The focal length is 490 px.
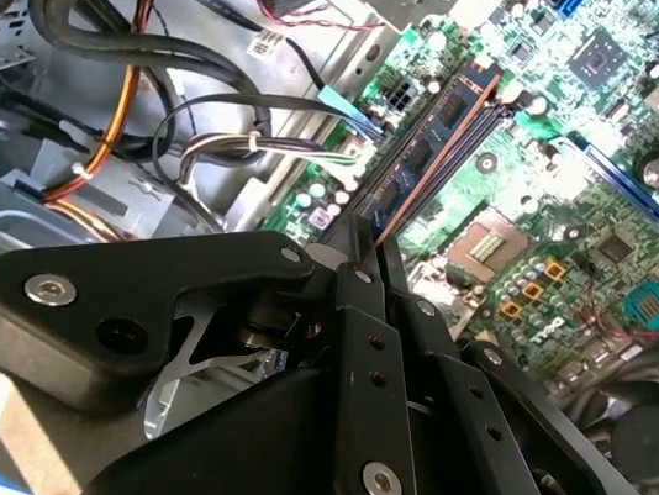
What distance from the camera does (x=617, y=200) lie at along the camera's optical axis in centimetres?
28.4

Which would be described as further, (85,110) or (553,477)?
(85,110)

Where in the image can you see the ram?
(435, 141)

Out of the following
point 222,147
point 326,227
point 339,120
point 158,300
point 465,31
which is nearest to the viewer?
point 158,300

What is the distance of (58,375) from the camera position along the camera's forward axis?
63 millimetres

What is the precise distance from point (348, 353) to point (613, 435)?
0.255m

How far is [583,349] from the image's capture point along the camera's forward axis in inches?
13.38

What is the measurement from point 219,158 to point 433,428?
0.226 m

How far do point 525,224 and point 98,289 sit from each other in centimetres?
26.8

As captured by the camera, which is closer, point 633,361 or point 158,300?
point 158,300

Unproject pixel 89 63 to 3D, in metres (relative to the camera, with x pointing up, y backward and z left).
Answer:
(0.095, -0.256, 0.123)

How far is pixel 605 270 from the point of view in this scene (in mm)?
309

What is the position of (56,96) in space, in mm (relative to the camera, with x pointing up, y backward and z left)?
(80, -264, 145)

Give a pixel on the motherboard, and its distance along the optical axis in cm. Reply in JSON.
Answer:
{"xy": [591, 201], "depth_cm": 28.4}

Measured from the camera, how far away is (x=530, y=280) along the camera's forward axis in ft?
1.007

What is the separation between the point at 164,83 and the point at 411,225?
15.4 cm

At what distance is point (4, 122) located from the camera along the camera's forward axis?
0.222 m

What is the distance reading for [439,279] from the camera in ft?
1.006

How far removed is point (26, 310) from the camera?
0.209 feet
